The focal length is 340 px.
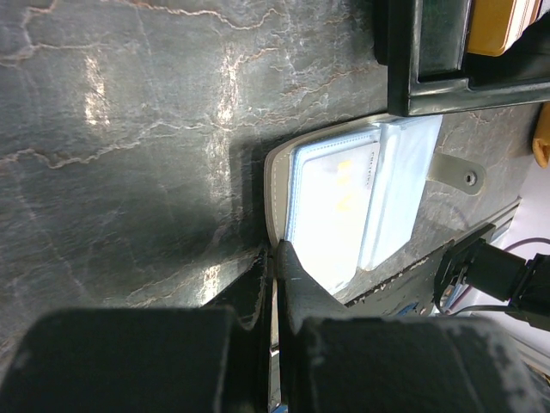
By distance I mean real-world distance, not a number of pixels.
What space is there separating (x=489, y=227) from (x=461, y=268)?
0.13 m

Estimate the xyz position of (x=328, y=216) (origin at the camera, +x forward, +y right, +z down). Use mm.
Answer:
(164, 24, 4)

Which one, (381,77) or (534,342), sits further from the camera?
(534,342)

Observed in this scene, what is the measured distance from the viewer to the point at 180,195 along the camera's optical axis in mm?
113

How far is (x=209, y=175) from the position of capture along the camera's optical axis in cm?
11.8

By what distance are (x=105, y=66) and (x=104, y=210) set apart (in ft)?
0.13

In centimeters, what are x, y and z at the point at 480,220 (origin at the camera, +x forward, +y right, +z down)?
(47.9, 28.8, 1.9)

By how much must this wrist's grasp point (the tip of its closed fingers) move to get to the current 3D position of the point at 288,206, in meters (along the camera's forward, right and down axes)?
(-0.007, 0.005, -0.020)

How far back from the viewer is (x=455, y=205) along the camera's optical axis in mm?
353

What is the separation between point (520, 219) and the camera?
2.218 feet

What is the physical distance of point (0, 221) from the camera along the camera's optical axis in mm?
81

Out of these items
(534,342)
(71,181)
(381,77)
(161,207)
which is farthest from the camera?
(534,342)

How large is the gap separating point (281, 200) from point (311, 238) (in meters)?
0.03

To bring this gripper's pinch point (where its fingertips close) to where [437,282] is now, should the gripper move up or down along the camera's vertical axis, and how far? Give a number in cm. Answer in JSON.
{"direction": "down", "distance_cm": 7.1}

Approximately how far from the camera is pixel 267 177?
13.2cm

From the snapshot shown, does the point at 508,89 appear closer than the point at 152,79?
No

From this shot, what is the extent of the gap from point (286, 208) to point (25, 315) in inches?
3.69

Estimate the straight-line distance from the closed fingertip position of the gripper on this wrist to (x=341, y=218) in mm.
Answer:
44

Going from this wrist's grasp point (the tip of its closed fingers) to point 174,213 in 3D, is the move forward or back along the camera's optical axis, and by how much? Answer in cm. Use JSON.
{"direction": "back", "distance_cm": 3.5}

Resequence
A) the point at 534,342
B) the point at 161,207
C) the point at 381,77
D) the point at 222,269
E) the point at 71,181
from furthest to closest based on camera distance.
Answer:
the point at 534,342 → the point at 381,77 → the point at 222,269 → the point at 161,207 → the point at 71,181

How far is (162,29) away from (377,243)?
17.2cm

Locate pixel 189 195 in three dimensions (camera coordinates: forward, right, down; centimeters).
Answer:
(11.6, -3.1, -0.4)

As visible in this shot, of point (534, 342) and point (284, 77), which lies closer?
point (284, 77)

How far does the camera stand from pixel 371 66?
0.16 meters

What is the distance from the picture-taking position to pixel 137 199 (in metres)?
0.10

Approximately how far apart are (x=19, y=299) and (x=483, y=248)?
490 millimetres

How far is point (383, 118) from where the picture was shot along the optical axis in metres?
0.18
